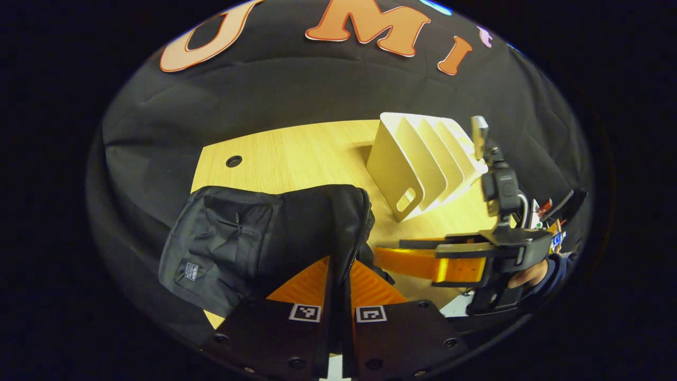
Is distance camera to the black schoolbag at x=248, y=238 smaller than 21 cm? True or false?
False.
Distance of the bookshelf at x=423, y=164 from the lens? [centimeters] Reply in plain English.
It's 37.8 cm away.
Is the surface at x=197, y=201 farther from the camera than the surface at x=451, y=140, or is it the other way around? Reply in plain English.
The surface at x=451, y=140 sits farther back.
Report the depth value at the wooden table at x=307, y=153. [centimeters] Reply in plain English.
Around 53.0 cm.
How far does the surface at x=215, y=94 lie from the point of view of this shot? [centimeters] Reply in plain English.
33.1 cm.
How far back from the lens is the surface at x=390, y=122? [centimeters] Reply in plain English.
The camera is 40.2 cm from the surface at x=390, y=122.
